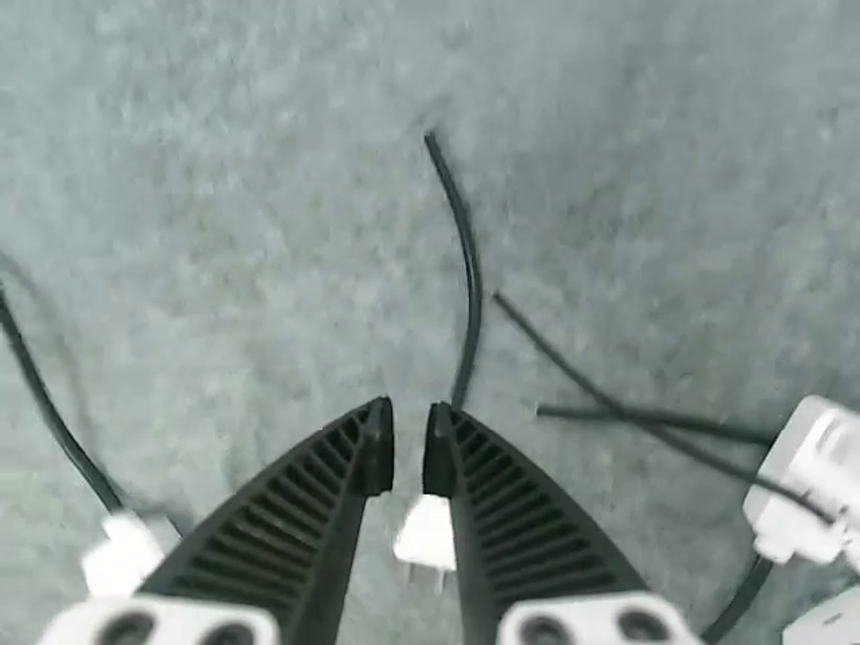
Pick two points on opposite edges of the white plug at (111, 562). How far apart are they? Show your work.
Physical size: about 3.6 cm
Opposite edges: (88, 589), (154, 516)
Apparent size = sqrt((154 - 88)^2 + (589 - 516)^2) = 98 px
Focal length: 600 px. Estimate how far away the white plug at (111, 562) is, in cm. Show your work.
Depth = focal length * physical size / apparent size = 600 * 3.6 / 98 = 22.0 cm
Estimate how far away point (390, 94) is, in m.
0.244
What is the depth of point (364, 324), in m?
0.235
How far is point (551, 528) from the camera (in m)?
0.092
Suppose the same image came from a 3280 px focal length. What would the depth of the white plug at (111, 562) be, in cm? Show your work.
Depth = focal length * physical size / apparent size = 3280 * 3.6 / 98 = 120.5 cm
